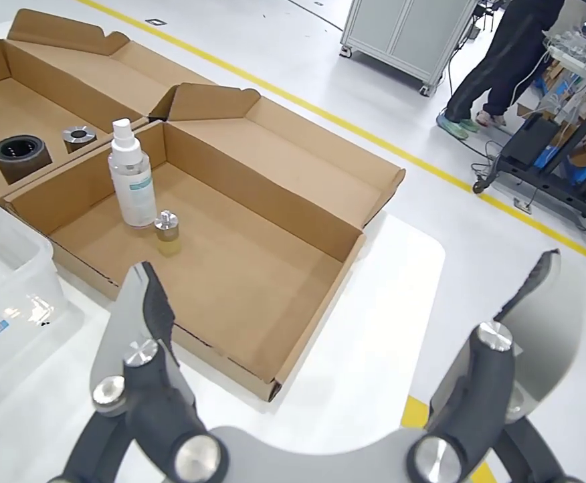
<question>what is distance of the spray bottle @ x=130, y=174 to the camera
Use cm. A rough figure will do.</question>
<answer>about 36 centimeters</answer>
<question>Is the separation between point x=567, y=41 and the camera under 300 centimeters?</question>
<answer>yes</answer>
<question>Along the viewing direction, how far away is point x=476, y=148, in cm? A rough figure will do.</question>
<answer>about 206 centimeters</answer>
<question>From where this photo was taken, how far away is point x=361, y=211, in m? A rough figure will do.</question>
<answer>about 0.47 meters</answer>
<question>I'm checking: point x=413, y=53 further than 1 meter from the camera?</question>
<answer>yes</answer>
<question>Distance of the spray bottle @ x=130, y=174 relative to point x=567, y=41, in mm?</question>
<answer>about 2702 millimeters</answer>
